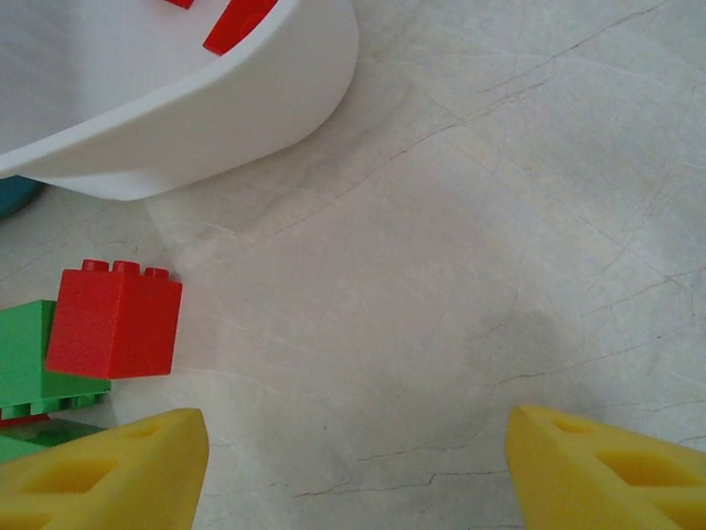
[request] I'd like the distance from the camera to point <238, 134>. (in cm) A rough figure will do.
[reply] Roughly 15 cm.
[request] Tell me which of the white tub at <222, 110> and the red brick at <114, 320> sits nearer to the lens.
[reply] The white tub.
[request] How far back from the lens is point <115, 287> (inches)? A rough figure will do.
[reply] Roughly 6 in.
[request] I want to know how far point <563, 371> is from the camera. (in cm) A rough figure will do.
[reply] Roughly 13 cm.
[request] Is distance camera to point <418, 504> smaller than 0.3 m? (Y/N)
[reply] Y.
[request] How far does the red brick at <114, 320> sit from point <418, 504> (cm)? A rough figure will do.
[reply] Roughly 12 cm.
